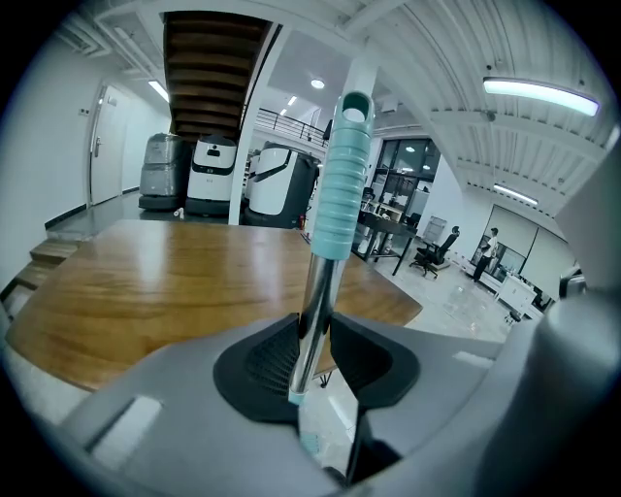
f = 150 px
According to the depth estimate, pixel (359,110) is 6.9 centimetres from the camera.
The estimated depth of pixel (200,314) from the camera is 19.5 centimetres.
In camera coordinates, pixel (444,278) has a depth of 280.1 centimetres.
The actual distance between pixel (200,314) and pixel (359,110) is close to 32.1 centimetres.
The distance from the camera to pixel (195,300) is 21.4 centimetres.
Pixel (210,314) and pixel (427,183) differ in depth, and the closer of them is pixel (210,314).
